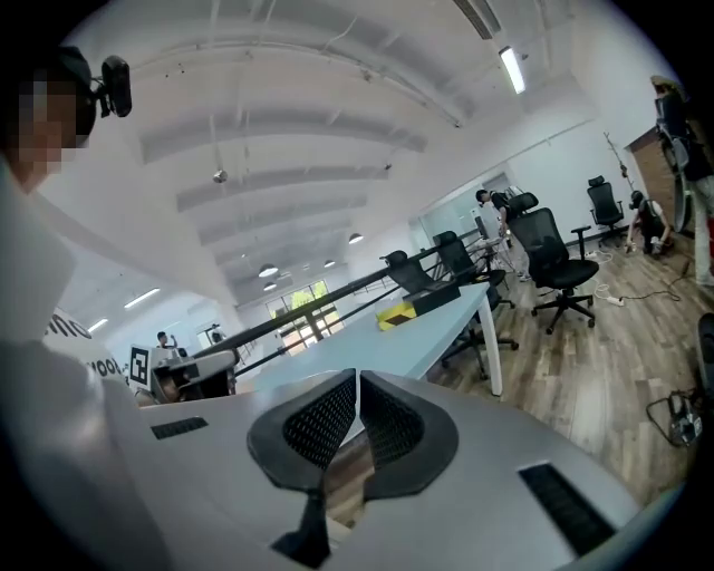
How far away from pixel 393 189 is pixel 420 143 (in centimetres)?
169.3

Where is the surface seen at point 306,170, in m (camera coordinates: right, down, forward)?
(-1.198, -2.673, 3.365)

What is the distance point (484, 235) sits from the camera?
3392 millimetres

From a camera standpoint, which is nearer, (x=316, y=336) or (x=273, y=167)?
(x=316, y=336)

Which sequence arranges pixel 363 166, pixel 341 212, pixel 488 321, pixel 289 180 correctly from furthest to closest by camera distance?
pixel 341 212 → pixel 363 166 → pixel 289 180 → pixel 488 321

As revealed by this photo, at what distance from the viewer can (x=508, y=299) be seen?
5.885 feet

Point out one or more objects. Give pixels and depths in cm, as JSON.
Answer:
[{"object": "box", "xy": [415, 308], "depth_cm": 77.2}]

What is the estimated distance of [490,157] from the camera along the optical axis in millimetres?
2601

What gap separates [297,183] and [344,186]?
1612mm

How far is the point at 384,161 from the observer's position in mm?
4045

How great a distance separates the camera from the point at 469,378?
1.07 meters

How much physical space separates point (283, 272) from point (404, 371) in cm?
624.2

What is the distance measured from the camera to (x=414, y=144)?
3.47m

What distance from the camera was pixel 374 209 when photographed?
5.92 m

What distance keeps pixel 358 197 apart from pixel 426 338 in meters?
5.90

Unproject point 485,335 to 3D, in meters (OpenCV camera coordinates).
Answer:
(0.686, 0.265, 0.765)

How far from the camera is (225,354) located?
0.19 metres

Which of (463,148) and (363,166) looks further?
(363,166)
